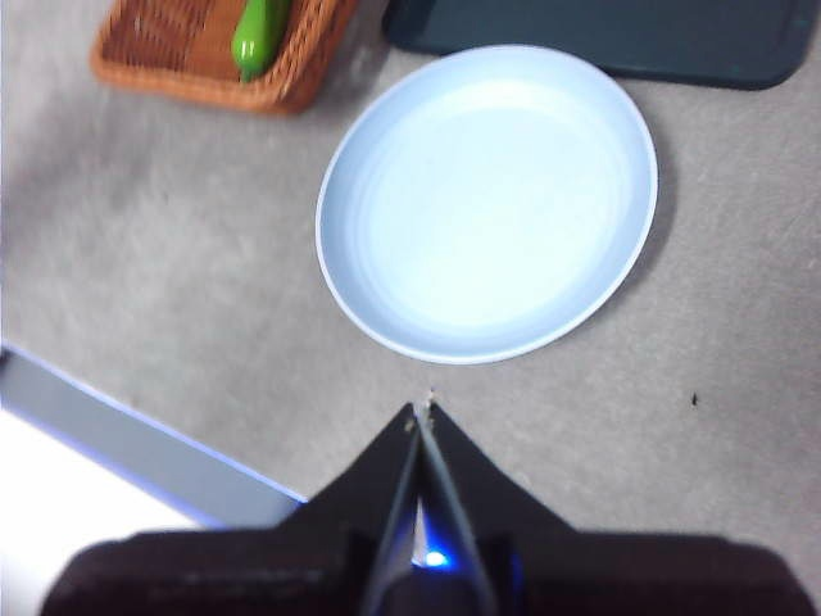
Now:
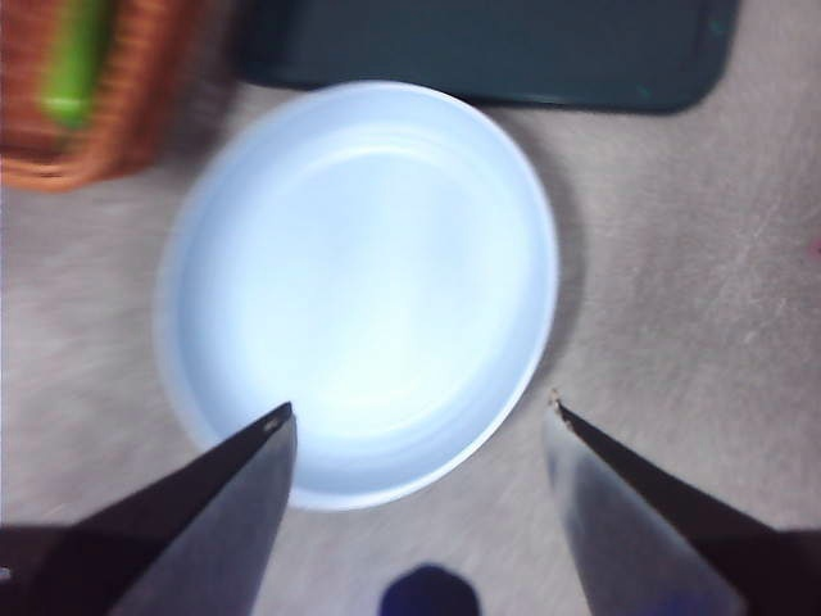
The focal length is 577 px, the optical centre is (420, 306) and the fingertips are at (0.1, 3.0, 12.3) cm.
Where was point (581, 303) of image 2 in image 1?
[671, 231]
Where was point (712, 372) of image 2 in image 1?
[778, 289]
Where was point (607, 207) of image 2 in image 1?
[698, 158]
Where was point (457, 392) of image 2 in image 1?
[557, 293]
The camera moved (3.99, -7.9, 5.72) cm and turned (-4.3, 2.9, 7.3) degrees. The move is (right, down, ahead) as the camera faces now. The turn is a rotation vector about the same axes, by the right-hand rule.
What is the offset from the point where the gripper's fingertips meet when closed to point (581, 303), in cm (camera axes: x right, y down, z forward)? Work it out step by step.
In image 1: (671, 231)
Lens distortion: small
Corrected for the turn = (671, 231) rotated by (4.3, -2.9, -7.3) degrees = (626, 159)
Shift in y = 159 − 303 = -144 px
Pixels from centre = 159 − 306 = -147 px
Depth = (focal length × move down − pixels from centre × move ahead) / shift = (577 × (-7.9) − (-147) × 5.72) / (-144) = (-4558.3 − (-840.84)) / (-144) = -3717.46 / (-144) = 25.8 cm
Right of the camera = (x − centre x) × depth / focal length = (581 − 420) × 25.8 / 577 = 7.2 cm
Down from the camera = (y − centre y) × depth / focal length = (303 − 306) × 25.8 / 577 = -0.1 cm
Offset = (right, down, depth) − fingertips = (7.2, -0.1, 25.8) − (0.1, 3.0, 12.3) = (7.1, -3.1, 13.5) cm
Would the fingertips close on that exact spot? no
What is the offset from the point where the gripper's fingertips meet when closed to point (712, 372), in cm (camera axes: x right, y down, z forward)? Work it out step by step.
In image 1: (778, 289)
Lens distortion: small
Corrected for the turn = (778, 289) rotated by (4.3, -2.9, -7.3) degrees = (734, 204)
Shift in y = 204 − 372 = -168 px
Pixels from centre = 204 − 306 = -102 px
Depth = (focal length × move down − pixels from centre × move ahead) / shift = (577 × (-7.9) − (-102) × 5.72) / (-168) = (-4558.3 − (-583.44)) / (-168) = -3974.86 / (-168) = 23.7 cm
Right of the camera = (x − centre x) × depth / focal length = (712 − 420) × 23.7 / 577 = 12.0 cm
Down from the camera = (y − centre y) × depth / focal length = (372 − 306) × 23.7 / 577 = 2.7 cm
Offset = (right, down, depth) − fingertips = (12.0, 2.7, 23.7) − (0.1, 3.0, 12.3) = (11.9, -0.3, 11.4) cm
Would the fingertips close on that exact spot? no
